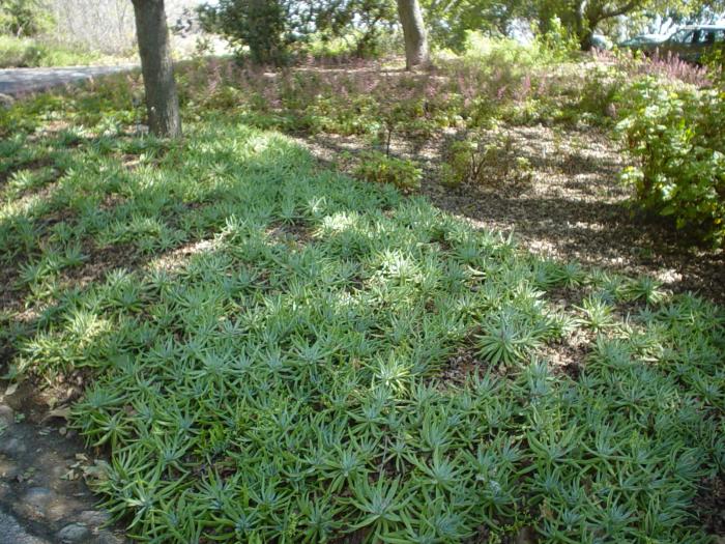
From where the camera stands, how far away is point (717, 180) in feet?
15.4

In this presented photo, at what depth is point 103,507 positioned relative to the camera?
10.5 feet

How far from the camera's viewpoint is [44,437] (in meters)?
3.71

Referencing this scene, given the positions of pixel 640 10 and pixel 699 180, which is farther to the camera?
pixel 640 10

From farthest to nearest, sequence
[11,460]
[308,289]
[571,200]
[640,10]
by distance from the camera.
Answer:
1. [640,10]
2. [571,200]
3. [308,289]
4. [11,460]

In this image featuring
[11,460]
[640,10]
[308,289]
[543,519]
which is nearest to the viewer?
[543,519]

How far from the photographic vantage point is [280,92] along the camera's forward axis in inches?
388

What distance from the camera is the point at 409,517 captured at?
2.87 meters

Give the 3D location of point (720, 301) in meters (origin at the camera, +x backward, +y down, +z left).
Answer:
(-4.63, 0.24, -2.97)

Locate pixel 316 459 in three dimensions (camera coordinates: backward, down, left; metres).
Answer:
(-3.15, 1.06, 0.26)

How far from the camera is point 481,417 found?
3418 millimetres

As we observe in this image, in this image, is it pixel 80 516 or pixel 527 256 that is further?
pixel 527 256

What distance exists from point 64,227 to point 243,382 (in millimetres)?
3007

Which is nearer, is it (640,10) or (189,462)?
(189,462)

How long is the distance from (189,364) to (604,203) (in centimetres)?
492

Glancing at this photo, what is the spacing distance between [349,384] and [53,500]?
6.06ft

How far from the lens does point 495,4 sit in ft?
65.1

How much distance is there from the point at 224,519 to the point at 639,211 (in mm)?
5155

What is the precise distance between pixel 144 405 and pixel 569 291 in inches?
133

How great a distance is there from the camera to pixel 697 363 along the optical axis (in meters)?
3.85

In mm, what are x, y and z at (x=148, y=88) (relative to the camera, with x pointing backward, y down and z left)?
(-7277, -2393, 2791)

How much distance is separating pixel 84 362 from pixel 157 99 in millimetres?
4451

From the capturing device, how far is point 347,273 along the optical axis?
4.66 meters
